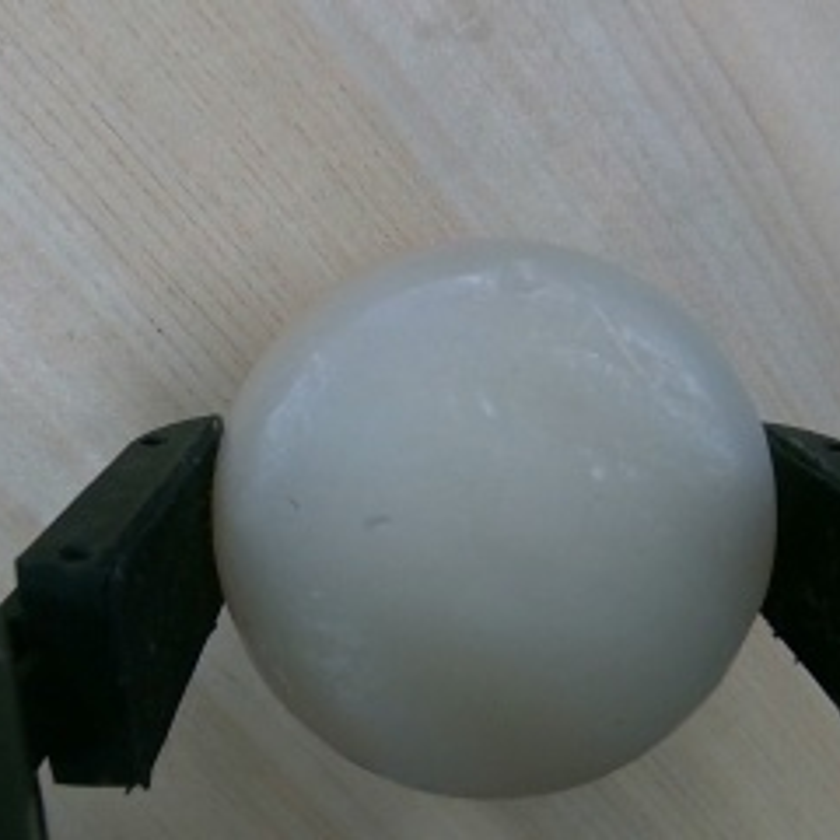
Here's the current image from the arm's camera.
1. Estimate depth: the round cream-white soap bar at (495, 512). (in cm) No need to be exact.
7 centimeters
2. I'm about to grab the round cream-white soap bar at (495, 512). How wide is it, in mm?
58 millimeters
